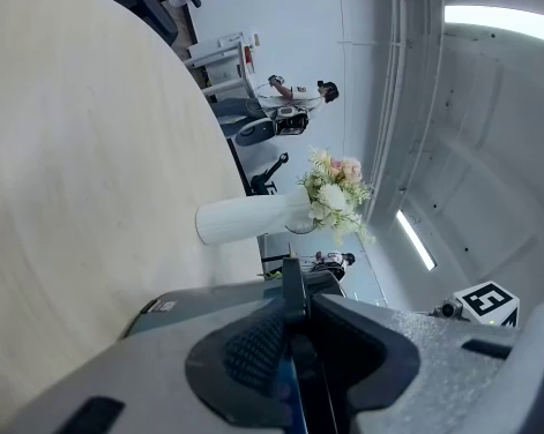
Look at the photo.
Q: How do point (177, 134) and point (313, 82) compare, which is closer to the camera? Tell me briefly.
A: Point (177, 134) sits closer.
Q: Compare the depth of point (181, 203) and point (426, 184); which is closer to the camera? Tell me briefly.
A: Point (181, 203) sits closer.
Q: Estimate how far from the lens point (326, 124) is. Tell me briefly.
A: Looks like 2.76 meters.
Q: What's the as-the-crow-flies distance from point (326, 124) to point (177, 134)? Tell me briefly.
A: Around 3.08 meters, point to point.
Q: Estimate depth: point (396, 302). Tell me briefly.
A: I'd estimate 2.80 meters.
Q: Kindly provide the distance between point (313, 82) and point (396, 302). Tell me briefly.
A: It's about 4.36 meters.
